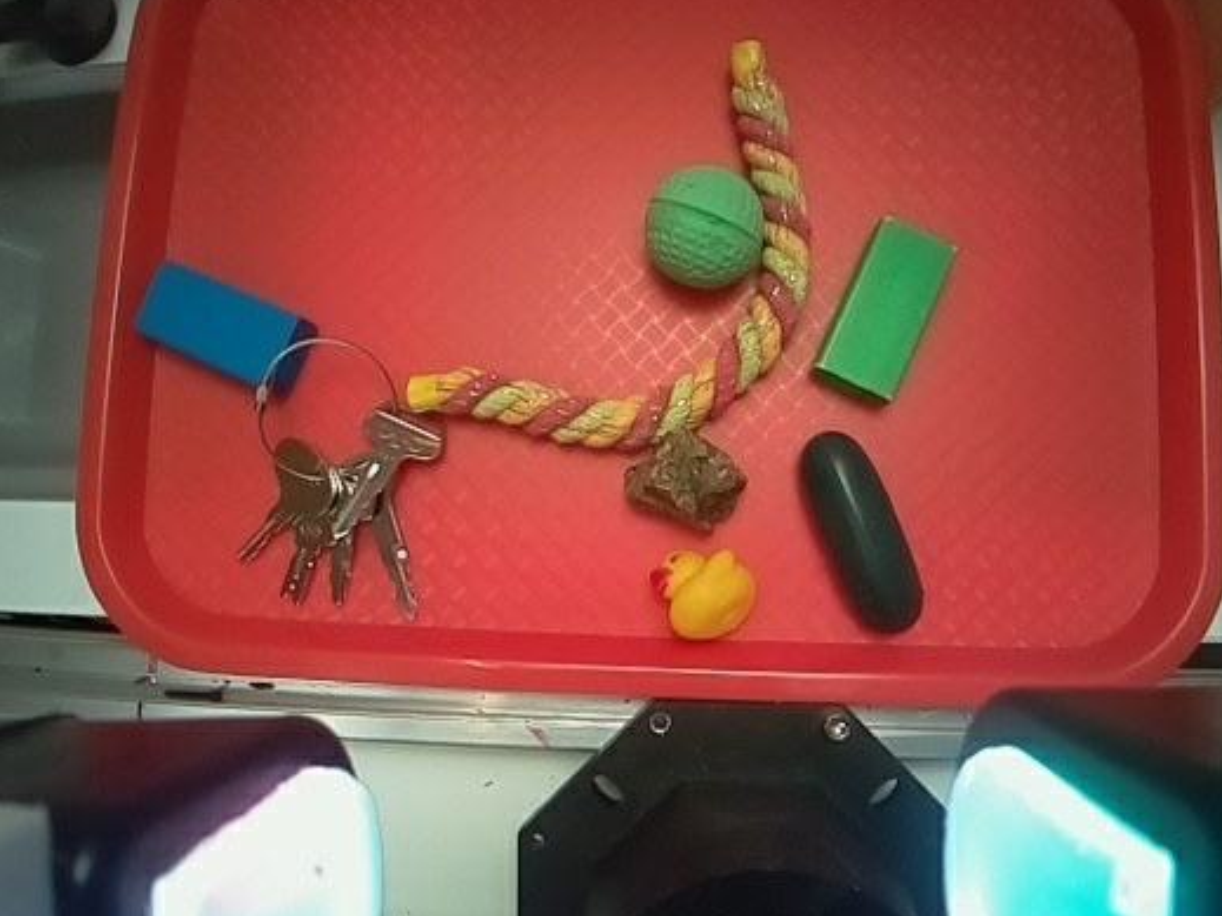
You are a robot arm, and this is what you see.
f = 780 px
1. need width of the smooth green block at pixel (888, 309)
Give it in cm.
The smooth green block at pixel (888, 309): about 3.0 cm.
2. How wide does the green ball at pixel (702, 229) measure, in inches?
I'd put it at 1.5 in.
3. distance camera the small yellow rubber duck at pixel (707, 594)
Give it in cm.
26.4 cm from the camera.
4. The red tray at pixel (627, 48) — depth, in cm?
It's 29.3 cm away.
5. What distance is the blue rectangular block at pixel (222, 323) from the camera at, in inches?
The blue rectangular block at pixel (222, 323) sits about 11.0 in away.
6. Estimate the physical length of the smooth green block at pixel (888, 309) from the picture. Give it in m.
It comes to about 0.064 m.
